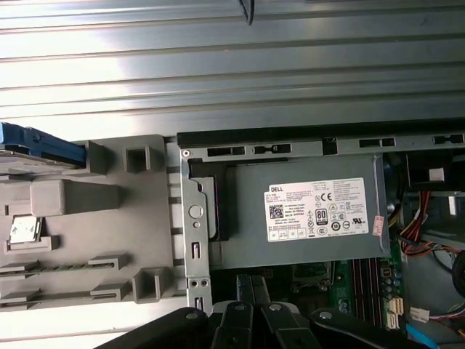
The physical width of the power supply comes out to 3.1 in.
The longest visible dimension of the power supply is 4.7 in.
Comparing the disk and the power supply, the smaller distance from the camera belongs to the power supply.
